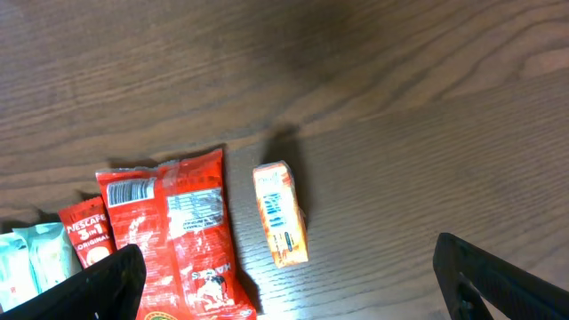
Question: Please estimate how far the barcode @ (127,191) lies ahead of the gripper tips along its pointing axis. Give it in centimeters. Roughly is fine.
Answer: Roughly 13 centimetres.

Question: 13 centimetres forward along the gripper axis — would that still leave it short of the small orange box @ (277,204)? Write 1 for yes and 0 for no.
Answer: 0

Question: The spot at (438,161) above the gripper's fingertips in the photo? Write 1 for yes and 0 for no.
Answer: 1.

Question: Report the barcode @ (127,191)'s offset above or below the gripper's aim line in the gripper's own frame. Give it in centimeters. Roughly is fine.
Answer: Move the gripper 5 centimetres down.

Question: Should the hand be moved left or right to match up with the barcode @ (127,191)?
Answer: Left, I think.

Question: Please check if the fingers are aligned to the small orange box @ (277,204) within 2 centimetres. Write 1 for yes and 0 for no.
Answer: 0

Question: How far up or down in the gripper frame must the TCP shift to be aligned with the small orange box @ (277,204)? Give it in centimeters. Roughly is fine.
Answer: Shift 4 centimetres down.

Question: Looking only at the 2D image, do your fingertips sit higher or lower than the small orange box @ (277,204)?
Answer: In the 2D image, the fingertips appear lower than the small orange box @ (277,204).

